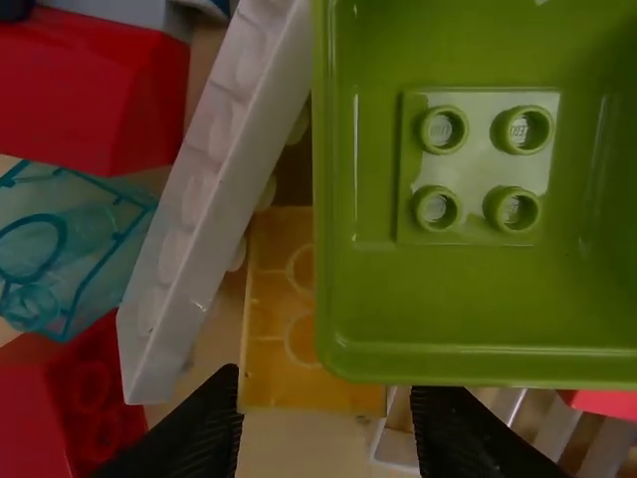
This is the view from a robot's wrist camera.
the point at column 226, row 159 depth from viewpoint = 7.5 cm
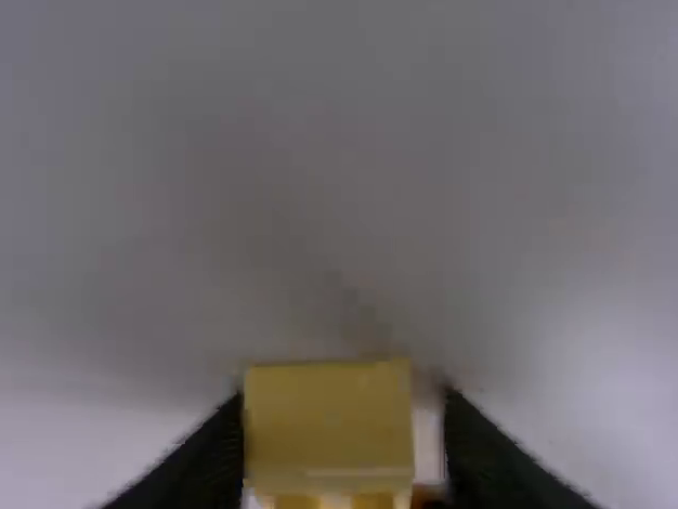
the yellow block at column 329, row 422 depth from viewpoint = 8.1 cm
